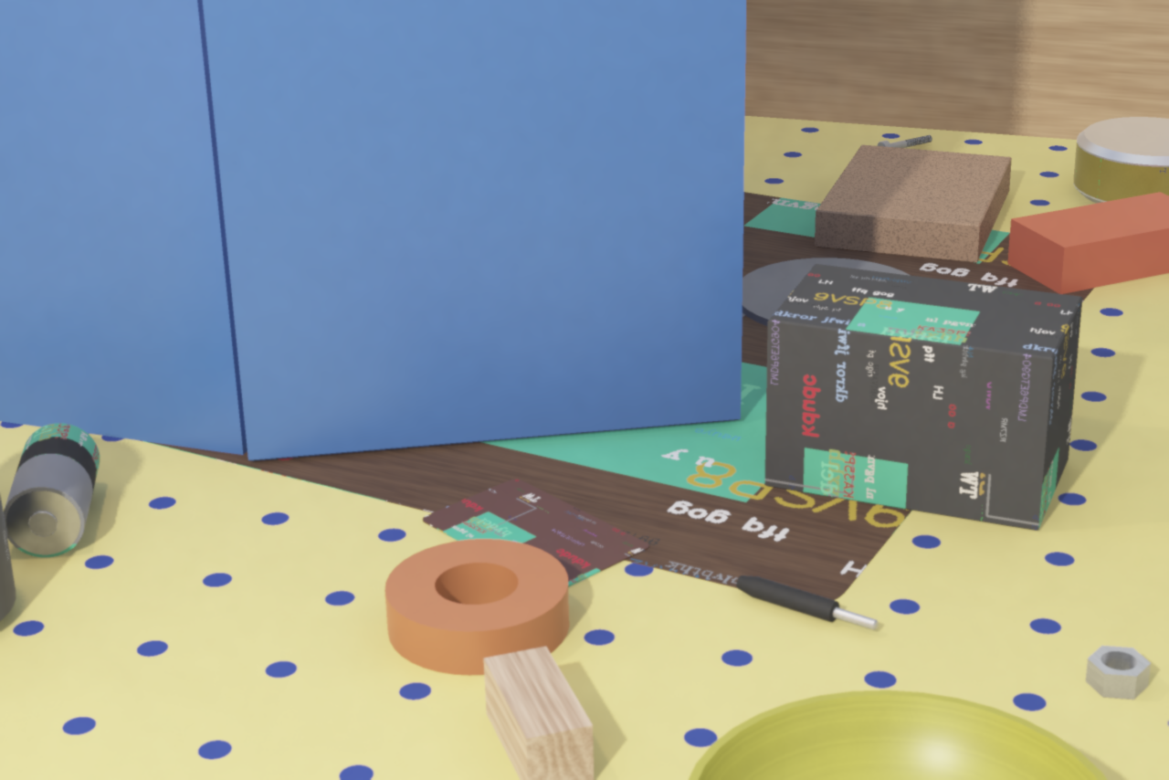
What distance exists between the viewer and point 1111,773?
687 mm

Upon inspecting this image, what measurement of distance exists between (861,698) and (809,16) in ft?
3.022

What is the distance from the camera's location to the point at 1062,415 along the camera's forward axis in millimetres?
858

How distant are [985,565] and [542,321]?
22.4cm

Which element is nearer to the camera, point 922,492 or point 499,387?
point 922,492

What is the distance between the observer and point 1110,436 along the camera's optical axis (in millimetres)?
920

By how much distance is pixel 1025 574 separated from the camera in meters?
0.809

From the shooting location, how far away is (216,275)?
0.885 metres

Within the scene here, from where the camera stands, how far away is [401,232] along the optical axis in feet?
2.870

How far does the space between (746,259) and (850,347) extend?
0.974ft

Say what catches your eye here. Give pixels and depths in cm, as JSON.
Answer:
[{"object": "box", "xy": [921, 394], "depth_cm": 83.5}, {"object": "block", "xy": [538, 717], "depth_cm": 68.3}]

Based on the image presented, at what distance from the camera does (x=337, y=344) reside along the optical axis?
0.892 metres

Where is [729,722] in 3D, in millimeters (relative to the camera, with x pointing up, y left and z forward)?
(-118, -51, 718)

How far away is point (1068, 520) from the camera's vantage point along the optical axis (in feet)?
2.786

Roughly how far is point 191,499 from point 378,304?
0.385ft

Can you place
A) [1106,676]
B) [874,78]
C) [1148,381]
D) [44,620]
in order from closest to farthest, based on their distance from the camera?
[1106,676] < [44,620] < [1148,381] < [874,78]

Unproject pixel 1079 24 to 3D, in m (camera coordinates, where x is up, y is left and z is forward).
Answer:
(0.261, -0.353, 1.445)

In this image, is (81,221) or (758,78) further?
(758,78)
